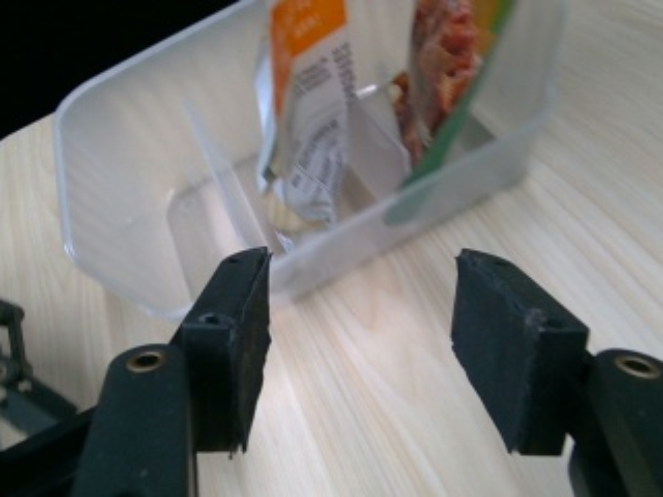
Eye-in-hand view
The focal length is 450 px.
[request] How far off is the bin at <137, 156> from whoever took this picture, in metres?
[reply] 0.286 m
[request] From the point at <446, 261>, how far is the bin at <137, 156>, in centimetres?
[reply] 20.2 cm
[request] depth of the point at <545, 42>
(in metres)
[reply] 0.210 m
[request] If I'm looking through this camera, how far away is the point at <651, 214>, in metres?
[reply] 0.230 m
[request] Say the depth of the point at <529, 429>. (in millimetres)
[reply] 76 mm
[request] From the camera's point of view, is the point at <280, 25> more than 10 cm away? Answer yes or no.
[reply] yes
